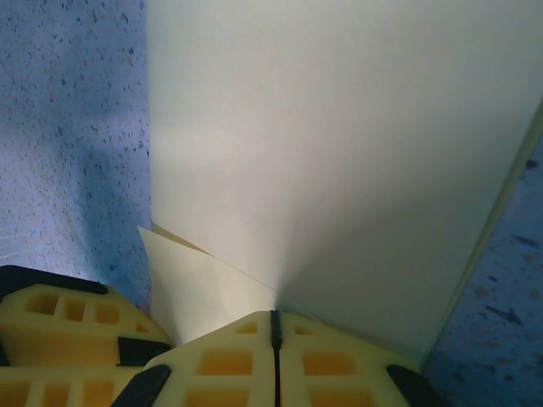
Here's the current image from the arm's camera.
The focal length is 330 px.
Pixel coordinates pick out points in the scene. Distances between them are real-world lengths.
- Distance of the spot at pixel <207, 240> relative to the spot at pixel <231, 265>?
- 0.012 meters
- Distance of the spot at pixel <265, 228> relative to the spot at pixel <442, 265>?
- 0.044 meters
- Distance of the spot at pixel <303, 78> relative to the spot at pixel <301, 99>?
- 0.005 meters
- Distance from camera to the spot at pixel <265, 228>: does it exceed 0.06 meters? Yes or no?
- Yes
